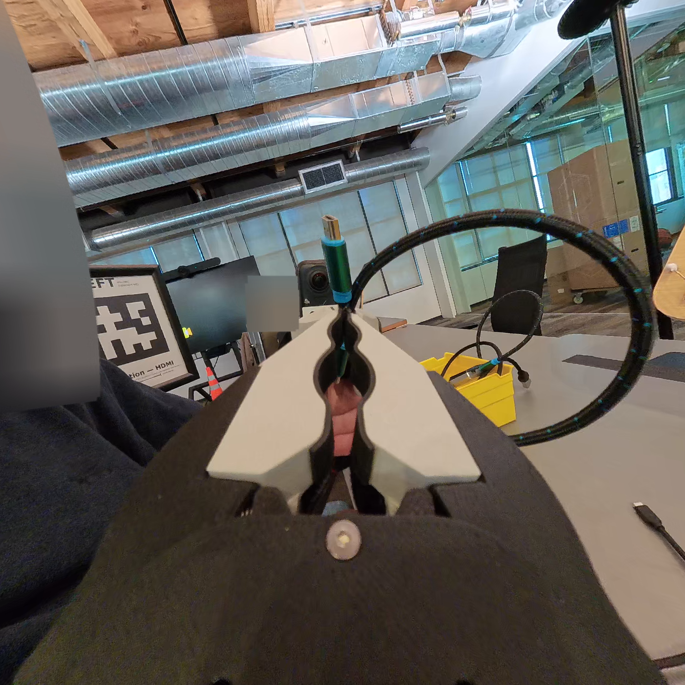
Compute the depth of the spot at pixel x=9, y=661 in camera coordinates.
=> 5.4 inches
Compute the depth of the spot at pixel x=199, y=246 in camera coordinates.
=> 193.3 inches
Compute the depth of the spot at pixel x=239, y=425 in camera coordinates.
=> 3.0 inches
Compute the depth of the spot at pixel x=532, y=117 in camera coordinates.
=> 170.8 inches
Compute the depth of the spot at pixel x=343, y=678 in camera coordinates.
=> 1.4 inches
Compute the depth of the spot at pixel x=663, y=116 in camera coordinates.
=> 141.4 inches
